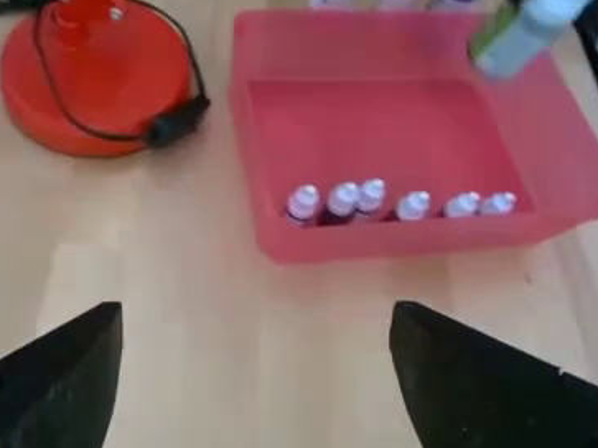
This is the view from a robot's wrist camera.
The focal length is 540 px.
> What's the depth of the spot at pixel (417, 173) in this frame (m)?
0.453 m
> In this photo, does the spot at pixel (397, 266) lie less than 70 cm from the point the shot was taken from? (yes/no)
yes
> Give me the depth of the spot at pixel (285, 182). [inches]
16.3 in
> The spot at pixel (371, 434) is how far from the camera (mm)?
343 mm
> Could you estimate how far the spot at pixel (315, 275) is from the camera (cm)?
38.1 cm
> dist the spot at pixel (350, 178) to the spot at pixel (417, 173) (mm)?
60 mm
